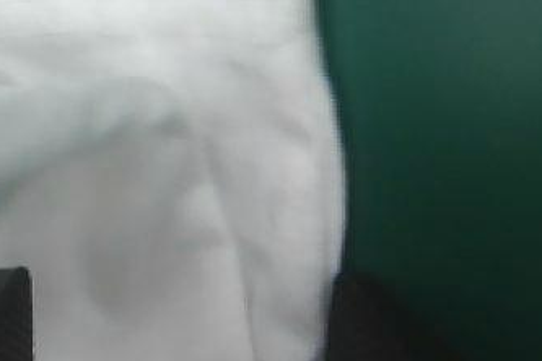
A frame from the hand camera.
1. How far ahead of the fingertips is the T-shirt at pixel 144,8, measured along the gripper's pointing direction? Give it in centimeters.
2.0
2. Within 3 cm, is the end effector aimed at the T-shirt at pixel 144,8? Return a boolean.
false
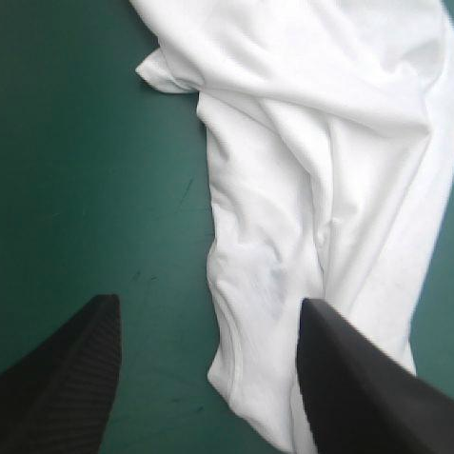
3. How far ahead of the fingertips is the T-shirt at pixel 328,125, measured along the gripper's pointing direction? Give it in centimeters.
26.3
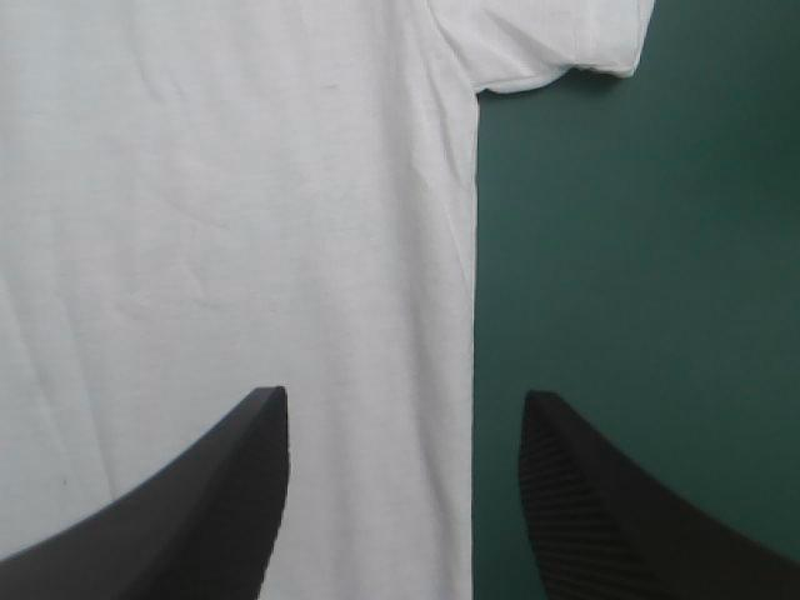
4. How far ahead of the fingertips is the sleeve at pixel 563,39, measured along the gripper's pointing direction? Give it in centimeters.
15.0
